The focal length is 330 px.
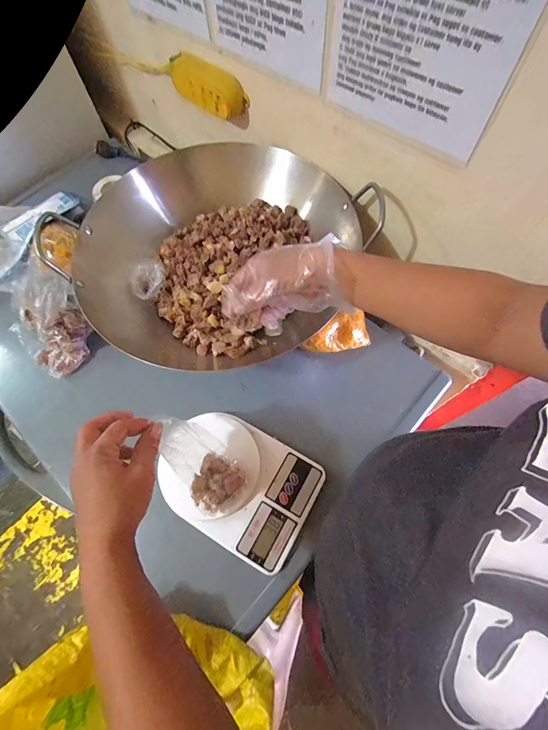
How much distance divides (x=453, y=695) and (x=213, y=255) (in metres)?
0.55

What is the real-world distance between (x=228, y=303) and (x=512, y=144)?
34.2cm

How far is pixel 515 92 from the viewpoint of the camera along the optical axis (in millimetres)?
316

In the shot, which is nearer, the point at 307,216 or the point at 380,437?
the point at 380,437

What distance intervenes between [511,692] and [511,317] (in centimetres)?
26.2

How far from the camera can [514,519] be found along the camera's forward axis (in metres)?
0.19

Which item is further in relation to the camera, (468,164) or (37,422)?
(37,422)

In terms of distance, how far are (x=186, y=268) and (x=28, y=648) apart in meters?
1.40

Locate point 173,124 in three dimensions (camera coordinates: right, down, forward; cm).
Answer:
(-24.1, -57.7, 79.2)

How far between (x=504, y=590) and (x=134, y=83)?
41.78 inches

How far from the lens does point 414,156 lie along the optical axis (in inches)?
16.73

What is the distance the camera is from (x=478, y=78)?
0.33 meters

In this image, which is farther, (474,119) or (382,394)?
(382,394)

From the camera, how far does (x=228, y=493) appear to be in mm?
421

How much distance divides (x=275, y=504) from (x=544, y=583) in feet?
1.06

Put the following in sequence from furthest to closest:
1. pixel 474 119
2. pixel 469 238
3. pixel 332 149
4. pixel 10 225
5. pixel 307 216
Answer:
pixel 10 225 → pixel 307 216 → pixel 332 149 → pixel 469 238 → pixel 474 119

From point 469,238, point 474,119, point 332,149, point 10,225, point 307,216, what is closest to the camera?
point 474,119

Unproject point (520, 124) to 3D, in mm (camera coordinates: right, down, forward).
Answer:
(244, -238, 327)

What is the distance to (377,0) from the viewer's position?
349mm

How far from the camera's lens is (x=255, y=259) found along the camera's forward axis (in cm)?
39.7

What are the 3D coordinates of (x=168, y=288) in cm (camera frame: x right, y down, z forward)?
(-17.8, -12.9, 55.6)

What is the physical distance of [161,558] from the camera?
45.8cm

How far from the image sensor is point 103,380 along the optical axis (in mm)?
557
